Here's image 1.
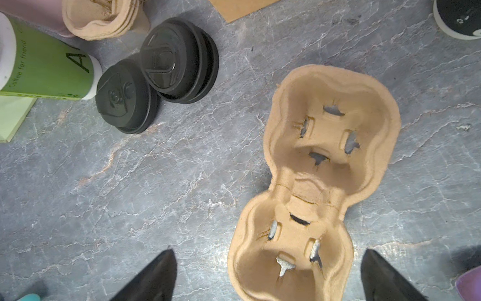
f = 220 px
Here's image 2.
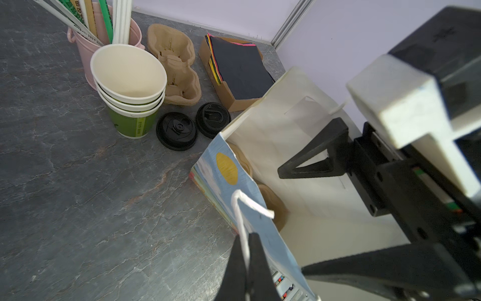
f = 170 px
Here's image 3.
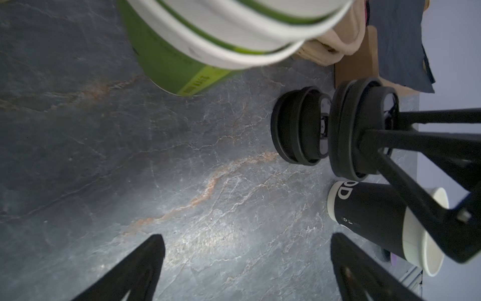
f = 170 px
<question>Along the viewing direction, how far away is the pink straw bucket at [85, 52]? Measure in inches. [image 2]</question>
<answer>Somewhere near 10.6 inches.</answer>
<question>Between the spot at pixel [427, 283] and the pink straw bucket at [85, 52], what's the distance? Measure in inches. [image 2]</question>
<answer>Roughly 17.4 inches in a straight line.</answer>
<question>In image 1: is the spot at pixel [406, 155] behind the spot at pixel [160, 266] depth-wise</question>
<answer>yes</answer>
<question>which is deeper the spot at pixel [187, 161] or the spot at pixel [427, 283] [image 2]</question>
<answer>The spot at pixel [187, 161] is further away.</answer>
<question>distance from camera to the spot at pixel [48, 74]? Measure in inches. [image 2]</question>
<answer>I'd say 12.0 inches.</answer>
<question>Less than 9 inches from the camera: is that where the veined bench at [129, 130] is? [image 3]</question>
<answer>yes</answer>
